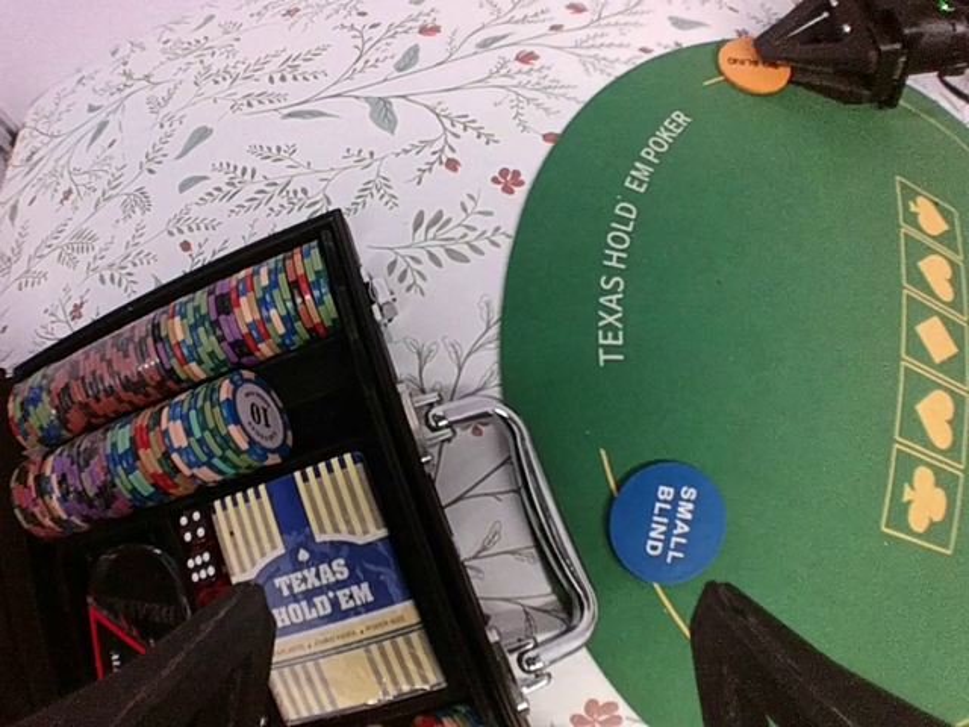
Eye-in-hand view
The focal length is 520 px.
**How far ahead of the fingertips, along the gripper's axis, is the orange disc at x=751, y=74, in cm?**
Approx. 26.0 centimeters

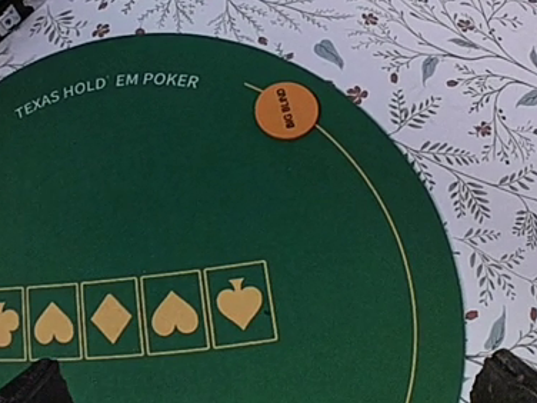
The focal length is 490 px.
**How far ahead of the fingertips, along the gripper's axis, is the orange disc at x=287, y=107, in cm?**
Approx. 28.5 centimeters

